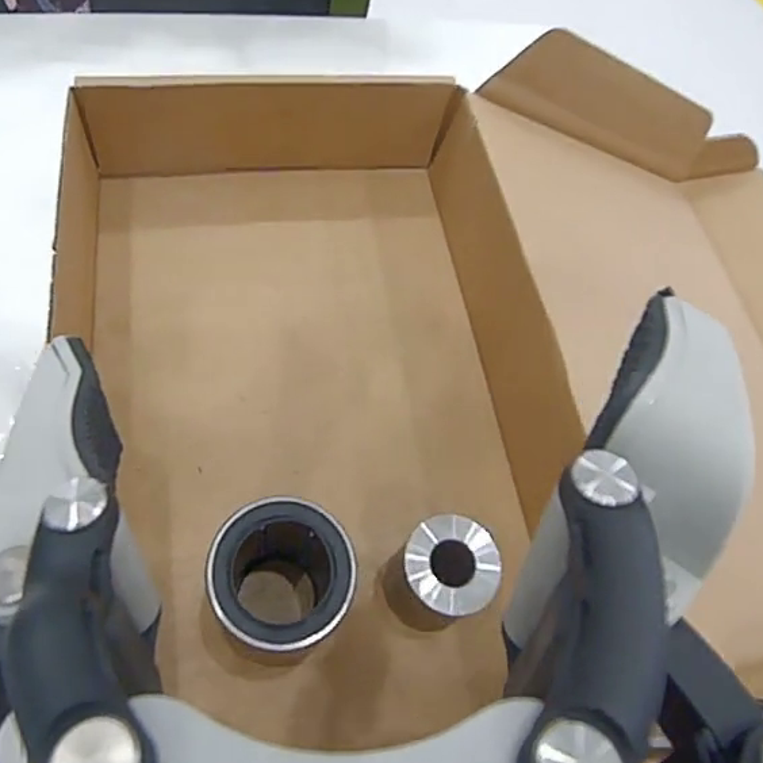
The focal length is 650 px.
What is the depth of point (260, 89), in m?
0.350
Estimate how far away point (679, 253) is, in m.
0.409
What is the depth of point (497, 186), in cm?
33.8
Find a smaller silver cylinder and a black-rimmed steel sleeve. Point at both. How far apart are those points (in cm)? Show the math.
Smaller silver cylinder: at (448, 564), depth ≈ 25.9 cm
Black-rimmed steel sleeve: at (282, 571), depth ≈ 27.5 cm
Offset across the image ≈ 6.9 cm
Depth offset = 27.5 - 25.9 = 1.6 cm
Straight-line distance = √(offset across the image² + depth offset²) = √(6.9² + 1.6²) = 7.1 cm
